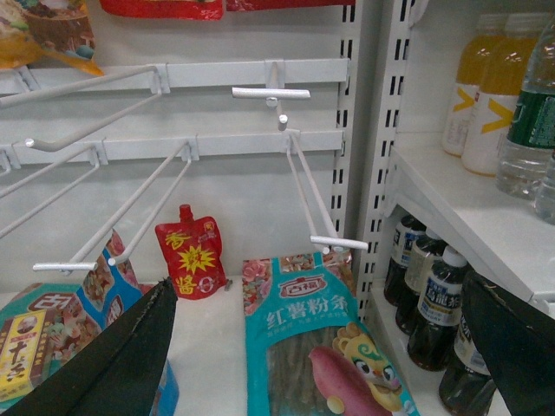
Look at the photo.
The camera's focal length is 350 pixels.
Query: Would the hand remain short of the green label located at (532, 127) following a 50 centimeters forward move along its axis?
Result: no
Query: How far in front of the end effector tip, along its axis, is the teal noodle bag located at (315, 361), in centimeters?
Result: 20.3 centimeters
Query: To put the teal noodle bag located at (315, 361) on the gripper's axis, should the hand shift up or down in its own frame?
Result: down
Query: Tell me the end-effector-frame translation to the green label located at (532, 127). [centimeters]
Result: right 24.7 centimeters, down 3.1 centimeters, forward 27.5 centimeters
